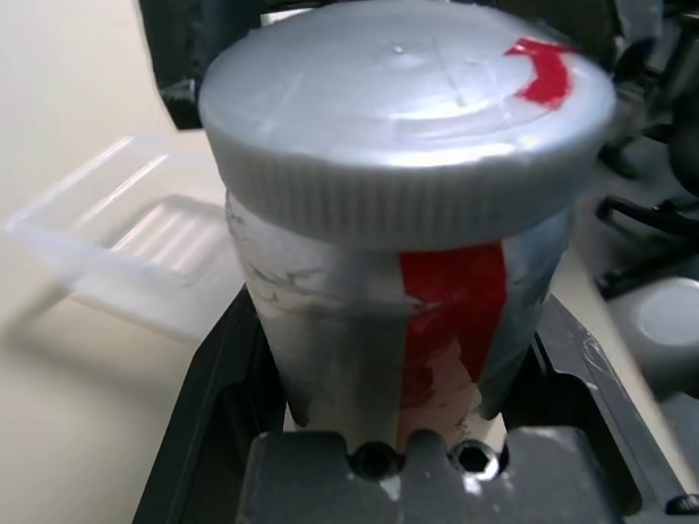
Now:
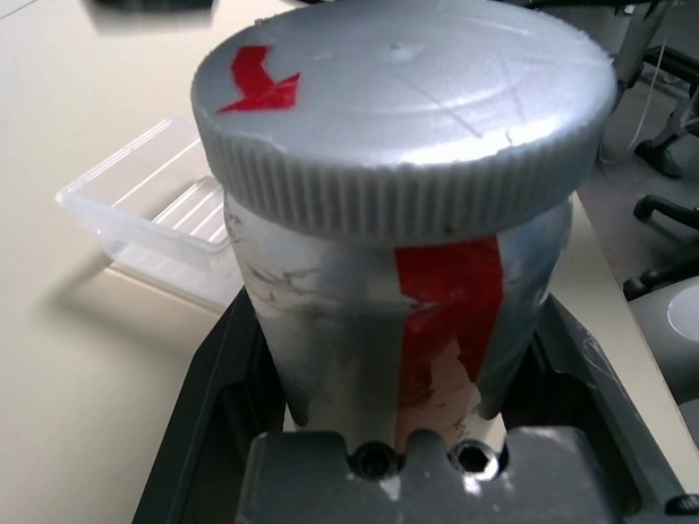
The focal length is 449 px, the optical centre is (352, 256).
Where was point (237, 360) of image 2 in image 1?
on the gripper
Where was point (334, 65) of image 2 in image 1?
moved
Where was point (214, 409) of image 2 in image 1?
on the gripper
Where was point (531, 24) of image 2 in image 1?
moved
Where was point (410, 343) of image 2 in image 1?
on the gripper
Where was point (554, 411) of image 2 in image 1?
on the gripper
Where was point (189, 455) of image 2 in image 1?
on the gripper
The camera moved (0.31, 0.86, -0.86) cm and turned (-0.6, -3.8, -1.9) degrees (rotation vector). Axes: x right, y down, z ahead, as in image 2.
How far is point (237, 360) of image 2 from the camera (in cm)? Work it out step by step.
In image 1: it moves with the camera, so can't triangulate
Depth ≈ 8.3 cm
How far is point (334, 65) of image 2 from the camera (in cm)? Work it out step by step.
In image 1: it moved, so can't triangulate
Depth ≈ 6.1 cm
